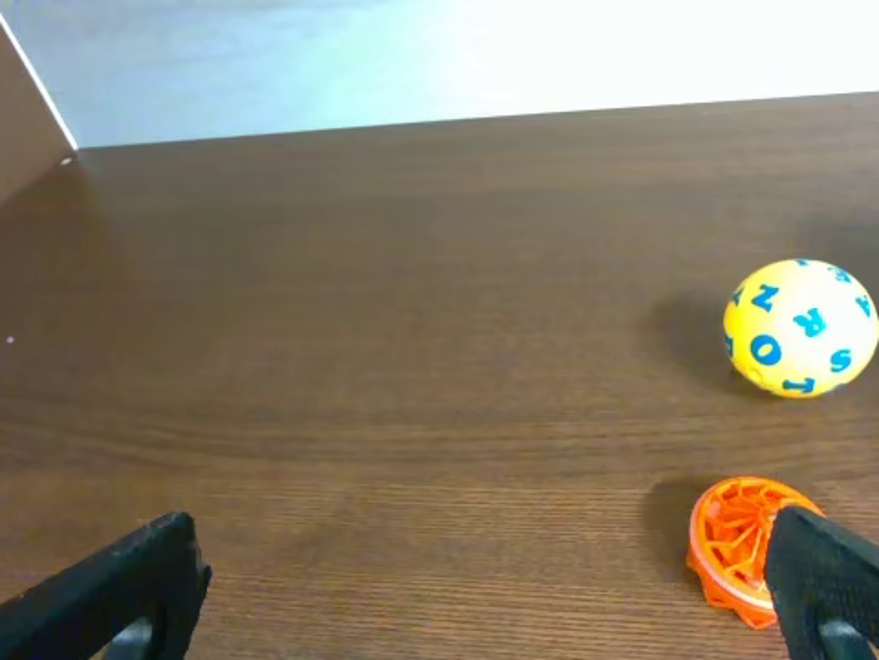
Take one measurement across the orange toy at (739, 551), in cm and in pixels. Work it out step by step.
Real size ≈ 5.3 cm
Edge pixels: (717, 606), (770, 479)
Size in the image = √((770 - 717)² + (606 - 479)²) = 138 px
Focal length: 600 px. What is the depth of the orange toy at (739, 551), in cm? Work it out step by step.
Distance = focal length × real size / size in the image = 600 × 5.3 / 138 = 23.0 cm
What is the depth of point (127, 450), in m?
0.315
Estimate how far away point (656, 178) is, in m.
0.469
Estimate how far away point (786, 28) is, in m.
0.519
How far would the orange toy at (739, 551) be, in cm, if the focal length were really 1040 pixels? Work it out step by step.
Distance = focal length × real size / size in the image = 1040 × 5.3 / 138 = 39.9 cm
